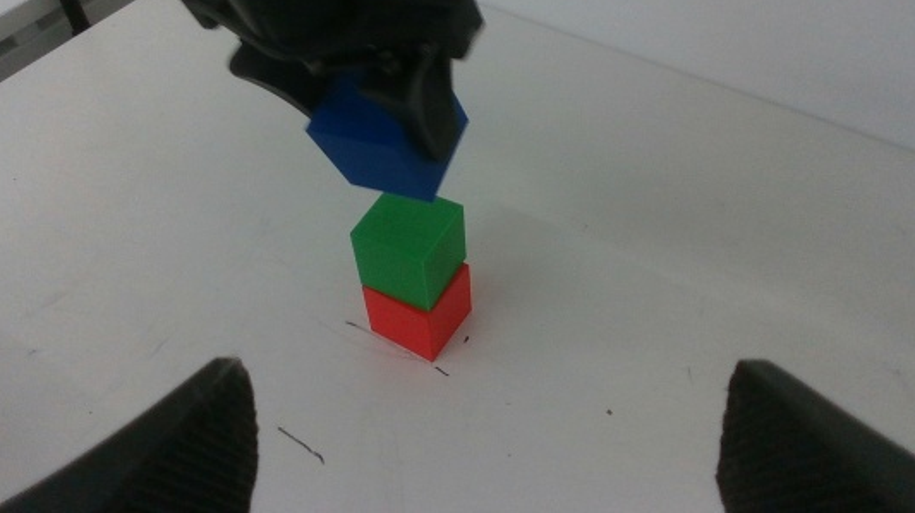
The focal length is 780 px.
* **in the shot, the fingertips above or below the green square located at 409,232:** below
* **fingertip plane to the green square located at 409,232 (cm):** 32.1
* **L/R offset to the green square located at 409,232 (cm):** left: 3.2
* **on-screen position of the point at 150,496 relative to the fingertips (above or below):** below
